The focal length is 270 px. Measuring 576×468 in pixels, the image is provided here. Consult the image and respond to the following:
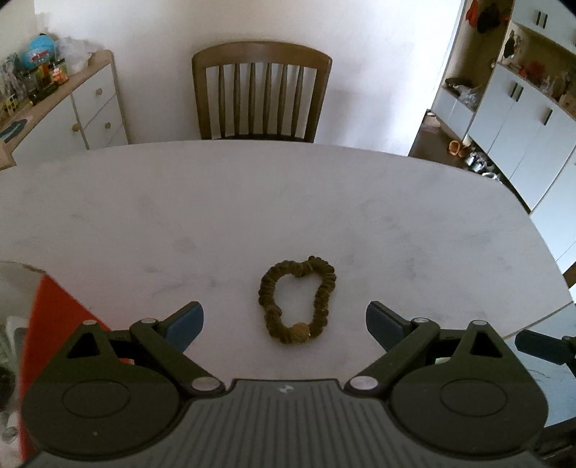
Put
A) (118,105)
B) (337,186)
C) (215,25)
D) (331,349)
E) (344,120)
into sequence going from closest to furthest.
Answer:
1. (331,349)
2. (337,186)
3. (215,25)
4. (118,105)
5. (344,120)

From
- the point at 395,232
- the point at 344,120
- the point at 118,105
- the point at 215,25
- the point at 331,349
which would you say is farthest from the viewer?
the point at 344,120

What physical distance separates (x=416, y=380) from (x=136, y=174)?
1.105 ft

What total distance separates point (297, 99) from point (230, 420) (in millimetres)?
959

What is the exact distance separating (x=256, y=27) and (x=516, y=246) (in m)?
0.923

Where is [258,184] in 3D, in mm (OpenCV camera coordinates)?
(-30, -61, 293)

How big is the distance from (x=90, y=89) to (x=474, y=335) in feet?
3.138

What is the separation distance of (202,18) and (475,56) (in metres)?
2.724

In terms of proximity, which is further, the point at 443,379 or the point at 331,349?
the point at 331,349

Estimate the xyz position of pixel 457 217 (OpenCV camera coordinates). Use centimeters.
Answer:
(22.4, -2.9, 30.1)

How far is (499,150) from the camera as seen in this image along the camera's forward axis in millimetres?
1581

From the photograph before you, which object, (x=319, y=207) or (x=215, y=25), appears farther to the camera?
(x=215, y=25)

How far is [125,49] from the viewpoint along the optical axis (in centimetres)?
63.8

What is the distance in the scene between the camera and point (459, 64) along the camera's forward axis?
74.16 inches

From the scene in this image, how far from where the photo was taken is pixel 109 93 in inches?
26.91

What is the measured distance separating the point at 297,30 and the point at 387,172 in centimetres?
72.9

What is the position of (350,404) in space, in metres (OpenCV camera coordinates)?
(0.014, 0.036, 0.050)

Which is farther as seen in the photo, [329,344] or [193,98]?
[193,98]

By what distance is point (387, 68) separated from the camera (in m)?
0.835

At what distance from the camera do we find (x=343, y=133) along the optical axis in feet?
3.517

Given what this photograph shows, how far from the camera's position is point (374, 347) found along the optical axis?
19.4cm

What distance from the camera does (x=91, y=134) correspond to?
63.0 centimetres

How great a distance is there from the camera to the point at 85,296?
189 millimetres
